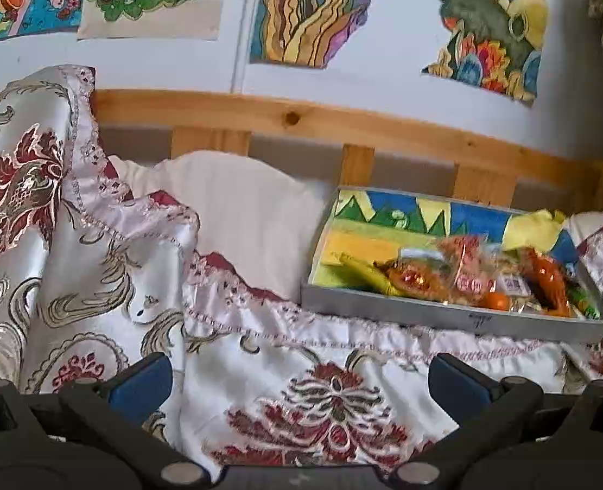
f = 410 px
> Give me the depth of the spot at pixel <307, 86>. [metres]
0.625 metres
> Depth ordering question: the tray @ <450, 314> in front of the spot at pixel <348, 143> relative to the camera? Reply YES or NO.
YES
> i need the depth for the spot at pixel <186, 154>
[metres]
0.550 metres
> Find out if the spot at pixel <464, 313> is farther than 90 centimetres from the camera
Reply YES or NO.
NO
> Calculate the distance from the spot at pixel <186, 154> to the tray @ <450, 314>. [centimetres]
40.8 centimetres
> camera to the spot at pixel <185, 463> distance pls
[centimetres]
6.1 centimetres
